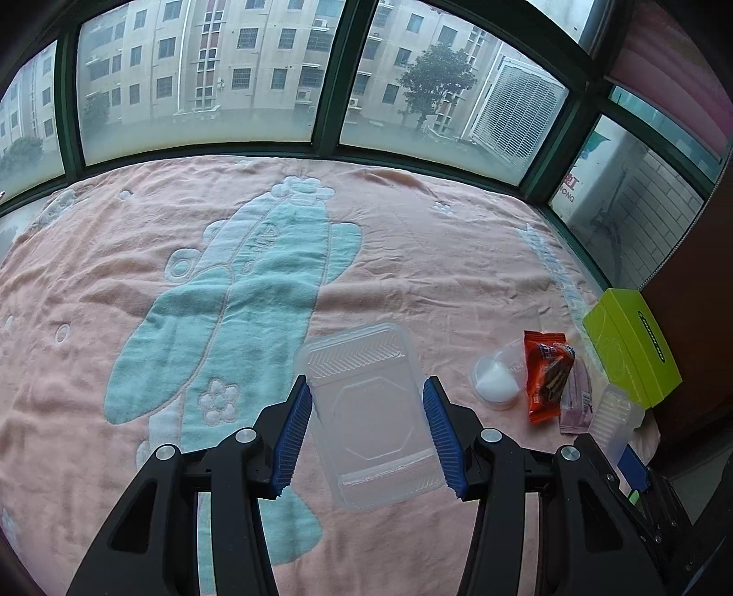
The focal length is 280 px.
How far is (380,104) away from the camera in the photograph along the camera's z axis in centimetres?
46.8

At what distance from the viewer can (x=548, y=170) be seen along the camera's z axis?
0.612 meters

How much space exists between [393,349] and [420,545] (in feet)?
0.557

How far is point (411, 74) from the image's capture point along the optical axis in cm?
41.5

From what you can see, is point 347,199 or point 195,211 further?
point 347,199

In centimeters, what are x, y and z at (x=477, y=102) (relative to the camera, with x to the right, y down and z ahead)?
(25.9, -48.8, 48.3)

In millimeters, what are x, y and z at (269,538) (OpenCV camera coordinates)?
(-68, 161, 144)

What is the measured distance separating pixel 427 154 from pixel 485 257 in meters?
0.344

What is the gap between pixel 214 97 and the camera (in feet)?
1.211

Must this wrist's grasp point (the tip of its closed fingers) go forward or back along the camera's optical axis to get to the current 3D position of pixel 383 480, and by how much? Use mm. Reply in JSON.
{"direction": "back", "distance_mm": 19}

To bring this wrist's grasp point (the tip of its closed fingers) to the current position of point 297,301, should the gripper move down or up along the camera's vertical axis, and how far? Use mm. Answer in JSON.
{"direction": "up", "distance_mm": 45}

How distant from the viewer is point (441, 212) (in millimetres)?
481

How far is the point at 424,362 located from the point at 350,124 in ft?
1.647

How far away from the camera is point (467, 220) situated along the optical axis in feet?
1.583

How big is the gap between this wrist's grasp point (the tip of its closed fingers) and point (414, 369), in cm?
2.5

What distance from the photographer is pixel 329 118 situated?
45.3 cm

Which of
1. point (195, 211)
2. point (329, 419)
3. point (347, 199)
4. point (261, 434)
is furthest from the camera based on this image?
point (347, 199)

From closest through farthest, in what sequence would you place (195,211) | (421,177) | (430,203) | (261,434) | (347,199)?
(261,434) < (195,211) < (347,199) < (430,203) < (421,177)

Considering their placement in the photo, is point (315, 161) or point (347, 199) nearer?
point (347, 199)

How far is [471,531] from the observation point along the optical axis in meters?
0.173

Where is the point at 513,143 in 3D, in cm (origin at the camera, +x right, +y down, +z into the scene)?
(39.9, -45.7, 58.6)

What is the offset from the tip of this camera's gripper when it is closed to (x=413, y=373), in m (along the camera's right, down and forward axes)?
(0.023, -0.006, 0.000)

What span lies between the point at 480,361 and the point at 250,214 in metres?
0.346

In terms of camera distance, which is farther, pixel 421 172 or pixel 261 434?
pixel 421 172

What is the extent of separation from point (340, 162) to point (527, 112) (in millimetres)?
519

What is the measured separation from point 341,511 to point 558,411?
0.249m

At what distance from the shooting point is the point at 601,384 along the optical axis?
31.4cm
